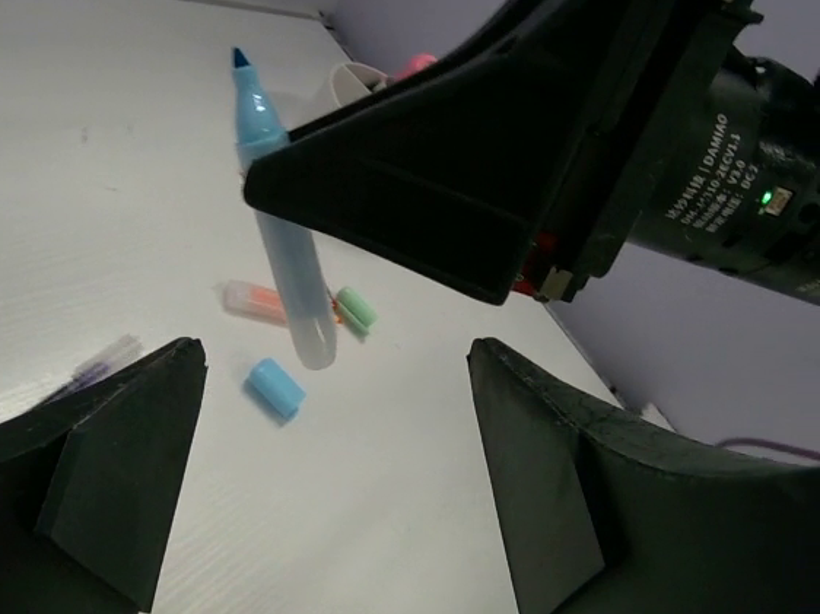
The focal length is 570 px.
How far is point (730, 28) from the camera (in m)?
0.126
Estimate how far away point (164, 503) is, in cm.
11.9
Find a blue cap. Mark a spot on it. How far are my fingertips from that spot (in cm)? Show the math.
Where the fingertips would meet: pixel (334, 347), depth: about 14.9 cm
Blue cap: pixel (270, 379), depth: about 39.9 cm
Ahead = object depth - fingertip depth = 39.9 - 14.9 = 25.0 cm
Right of the fingertips: about -5.5 cm
Down from the fingertips: about 5.0 cm
Straight-line distance = sqrt(ahead^2 + right^2 + down^2) = sqrt(25.0^2 + (-5.5)^2 + 5.0^2) = 26.1 cm
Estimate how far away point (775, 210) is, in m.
0.154
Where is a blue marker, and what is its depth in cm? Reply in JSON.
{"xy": [260, 131], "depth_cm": 16.1}
